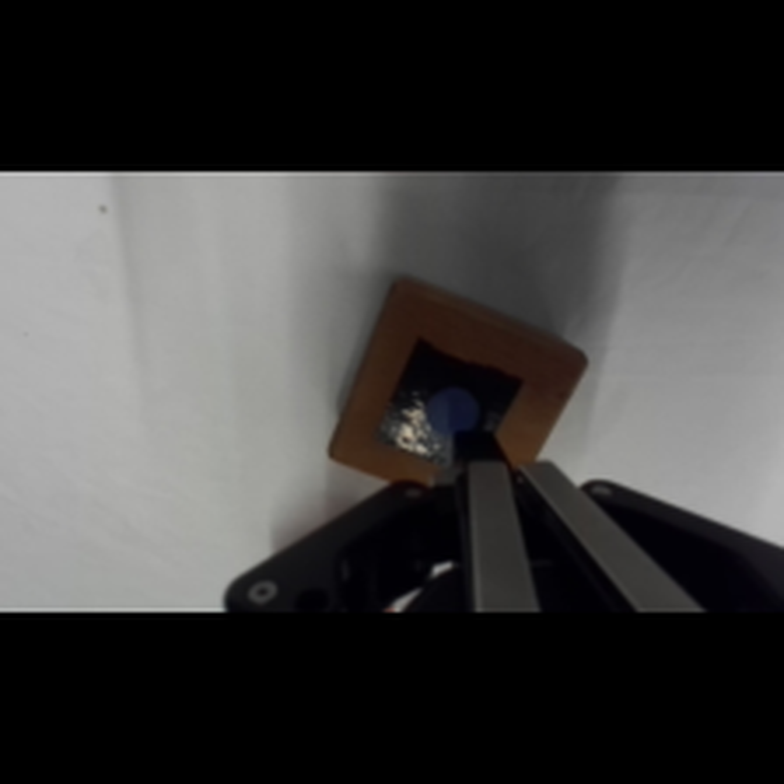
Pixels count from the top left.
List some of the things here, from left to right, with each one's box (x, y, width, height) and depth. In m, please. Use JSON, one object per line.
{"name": "brown wooden square block", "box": [329, 280, 259, 203], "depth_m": 0.185}
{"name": "blue round object", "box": [427, 388, 53, 50], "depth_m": 0.191}

